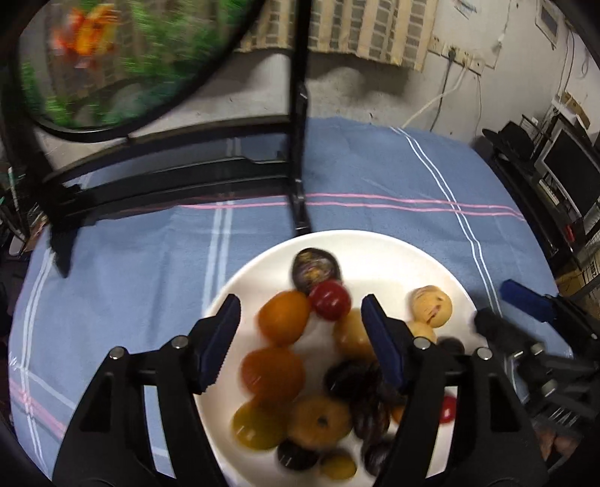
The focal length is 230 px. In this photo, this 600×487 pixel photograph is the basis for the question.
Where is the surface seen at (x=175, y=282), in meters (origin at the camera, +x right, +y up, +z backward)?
(-0.122, -0.044, -0.201)

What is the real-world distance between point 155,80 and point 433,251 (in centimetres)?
32.7

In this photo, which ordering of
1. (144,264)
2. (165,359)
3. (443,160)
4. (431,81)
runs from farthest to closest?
(431,81) → (443,160) → (144,264) → (165,359)

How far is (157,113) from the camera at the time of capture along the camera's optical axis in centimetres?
15.6

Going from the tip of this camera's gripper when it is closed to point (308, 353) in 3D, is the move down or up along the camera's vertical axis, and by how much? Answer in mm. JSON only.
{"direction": "down", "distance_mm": 59}

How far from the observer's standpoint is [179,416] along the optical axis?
0.040m

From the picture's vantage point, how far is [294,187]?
0.227m

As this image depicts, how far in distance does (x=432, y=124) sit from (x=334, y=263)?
0.973m

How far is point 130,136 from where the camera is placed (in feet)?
0.555

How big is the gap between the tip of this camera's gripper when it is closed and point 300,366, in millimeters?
54

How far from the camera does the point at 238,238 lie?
0.794ft

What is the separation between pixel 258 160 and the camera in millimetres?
231

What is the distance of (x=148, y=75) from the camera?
0.126 meters

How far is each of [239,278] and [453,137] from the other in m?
1.193

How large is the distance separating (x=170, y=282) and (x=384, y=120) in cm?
97.0

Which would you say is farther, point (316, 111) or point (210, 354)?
point (316, 111)

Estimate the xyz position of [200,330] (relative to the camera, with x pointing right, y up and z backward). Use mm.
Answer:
(-40, -38, -82)

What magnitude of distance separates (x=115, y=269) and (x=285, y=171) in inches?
8.86

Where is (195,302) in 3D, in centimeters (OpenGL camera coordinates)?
(-9.7, -6.0, -19.3)

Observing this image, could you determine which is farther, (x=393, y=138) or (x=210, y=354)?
(x=393, y=138)

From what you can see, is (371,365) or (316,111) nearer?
(371,365)

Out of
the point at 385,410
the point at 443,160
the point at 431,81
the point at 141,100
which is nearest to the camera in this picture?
the point at 385,410

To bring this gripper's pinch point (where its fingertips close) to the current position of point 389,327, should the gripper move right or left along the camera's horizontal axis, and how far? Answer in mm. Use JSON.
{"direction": "right", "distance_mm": 38}

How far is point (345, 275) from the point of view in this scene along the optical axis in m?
0.207

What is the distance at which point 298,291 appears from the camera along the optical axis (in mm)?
188

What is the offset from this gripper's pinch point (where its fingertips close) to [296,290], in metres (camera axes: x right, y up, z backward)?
(-0.002, -0.009, -0.060)

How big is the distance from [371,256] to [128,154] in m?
0.263
